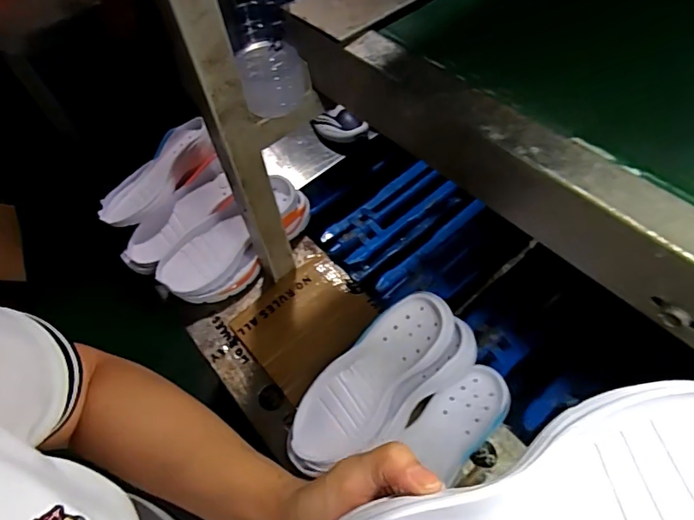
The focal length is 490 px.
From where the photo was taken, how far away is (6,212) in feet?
5.23

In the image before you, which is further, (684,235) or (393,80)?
(393,80)

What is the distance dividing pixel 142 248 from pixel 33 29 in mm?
1026

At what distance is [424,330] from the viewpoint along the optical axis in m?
0.59

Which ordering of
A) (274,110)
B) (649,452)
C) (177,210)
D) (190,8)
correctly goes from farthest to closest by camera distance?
1. (177,210)
2. (274,110)
3. (190,8)
4. (649,452)

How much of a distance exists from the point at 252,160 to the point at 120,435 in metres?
0.32

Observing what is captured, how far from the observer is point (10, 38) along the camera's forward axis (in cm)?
137.8

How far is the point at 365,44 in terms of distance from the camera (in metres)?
0.45

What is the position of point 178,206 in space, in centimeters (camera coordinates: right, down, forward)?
(-27.4, -8.9, 79.5)

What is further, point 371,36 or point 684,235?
point 371,36

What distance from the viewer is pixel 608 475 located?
247 mm

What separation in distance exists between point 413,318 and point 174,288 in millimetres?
348

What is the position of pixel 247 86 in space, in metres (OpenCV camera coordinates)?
(-0.099, -0.172, 0.480)

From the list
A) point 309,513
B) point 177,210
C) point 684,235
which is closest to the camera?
point 309,513

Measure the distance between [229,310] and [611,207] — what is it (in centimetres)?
55.5

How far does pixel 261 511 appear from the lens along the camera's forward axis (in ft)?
1.00

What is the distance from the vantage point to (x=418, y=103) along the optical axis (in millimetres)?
427

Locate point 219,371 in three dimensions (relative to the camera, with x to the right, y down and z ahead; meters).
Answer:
(-0.177, 0.153, 0.695)

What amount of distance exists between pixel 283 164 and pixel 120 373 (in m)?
0.59

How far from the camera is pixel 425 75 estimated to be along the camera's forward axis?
1.385ft

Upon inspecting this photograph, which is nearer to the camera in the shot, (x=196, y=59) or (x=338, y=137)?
(x=196, y=59)

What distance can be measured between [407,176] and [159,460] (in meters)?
0.69

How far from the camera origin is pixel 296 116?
527 mm
